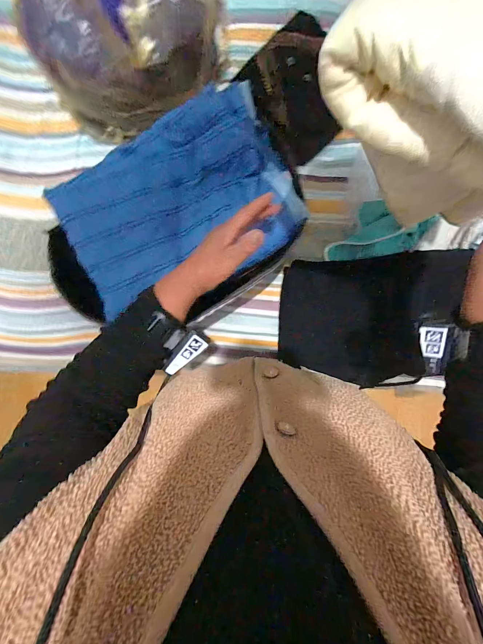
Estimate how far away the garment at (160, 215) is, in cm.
47.6
